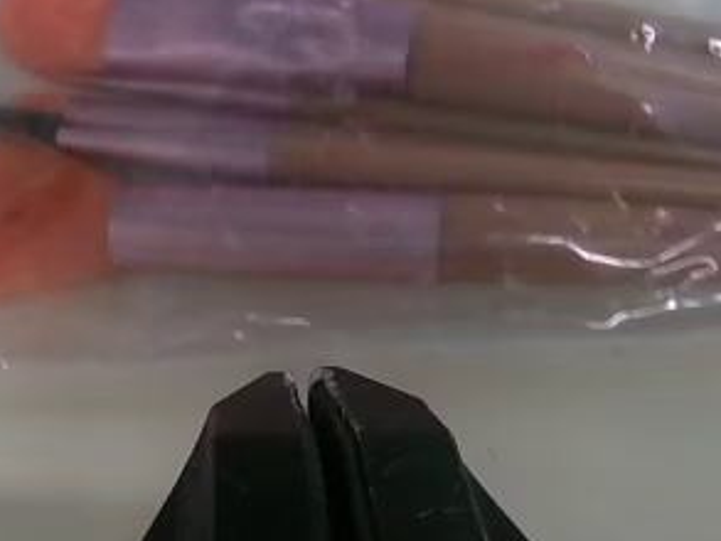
The spot at pixel (139, 65) sits 4.9 inches from the camera.
The camera is separated from the spot at pixel (604, 67) by 4.8 inches.
Seen from the camera, the spot at pixel (65, 360) lies at a depth of 4.5 inches.
In this image, the depth of the spot at pixel (409, 89) is roughly 4.7 inches.
The segment joining the spot at pixel (431, 320) and the spot at pixel (279, 276) has a length of 0.7 inches.
In the real scene, the spot at pixel (139, 65) and the spot at pixel (65, 360) are separated by 1.6 inches, point to point.
